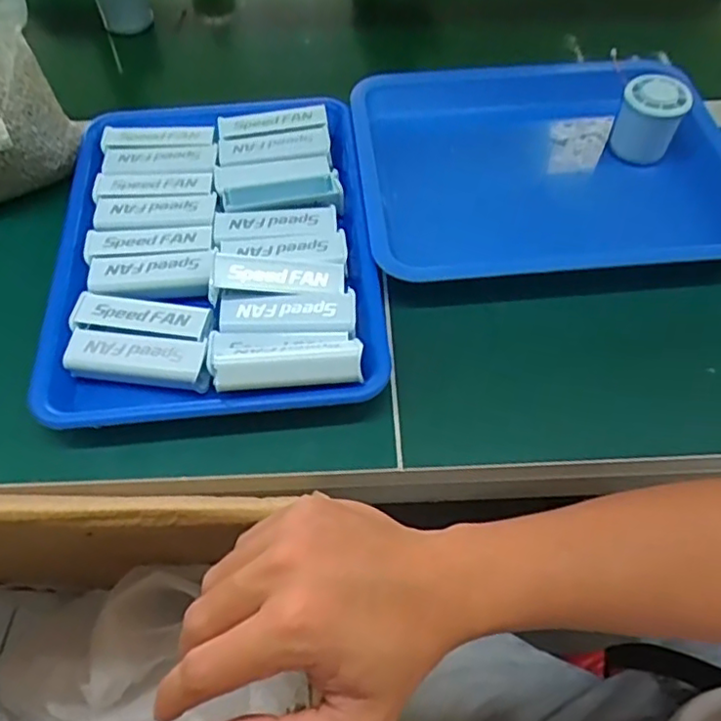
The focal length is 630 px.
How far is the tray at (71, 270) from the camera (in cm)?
51.8
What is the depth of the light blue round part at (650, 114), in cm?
58.3
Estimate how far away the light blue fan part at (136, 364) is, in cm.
45.7
